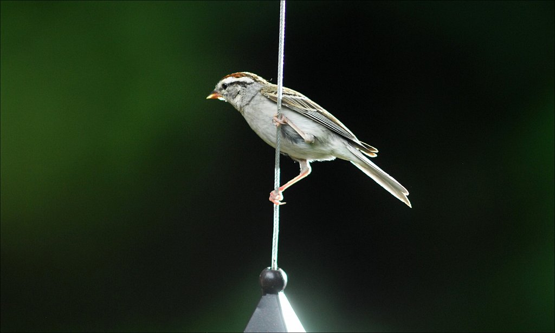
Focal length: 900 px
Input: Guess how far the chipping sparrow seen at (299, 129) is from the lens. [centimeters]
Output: 47.1
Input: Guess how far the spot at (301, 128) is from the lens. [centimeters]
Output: 48.0
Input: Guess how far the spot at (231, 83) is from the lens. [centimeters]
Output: 49.9
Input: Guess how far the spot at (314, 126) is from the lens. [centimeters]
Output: 48.3
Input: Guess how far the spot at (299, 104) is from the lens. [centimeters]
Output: 48.4
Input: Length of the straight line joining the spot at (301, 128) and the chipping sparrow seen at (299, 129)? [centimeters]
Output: 0.9
